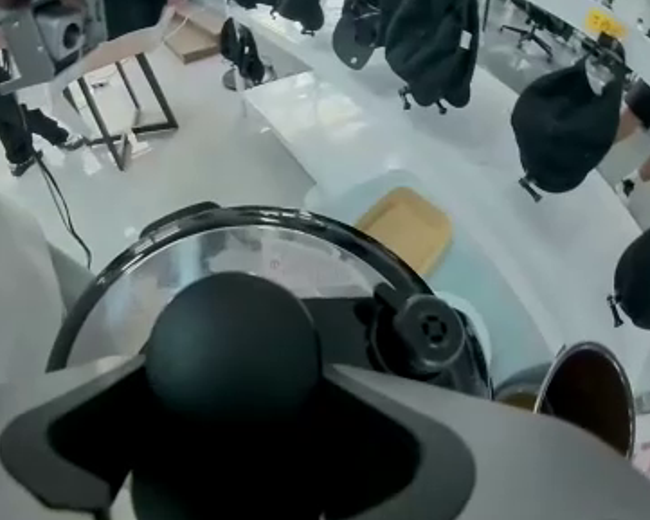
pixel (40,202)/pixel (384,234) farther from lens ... pixel (40,202)
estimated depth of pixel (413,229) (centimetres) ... 44.0
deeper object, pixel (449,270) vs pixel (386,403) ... pixel (449,270)
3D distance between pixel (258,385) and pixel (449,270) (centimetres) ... 41.6
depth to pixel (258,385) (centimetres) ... 8.7
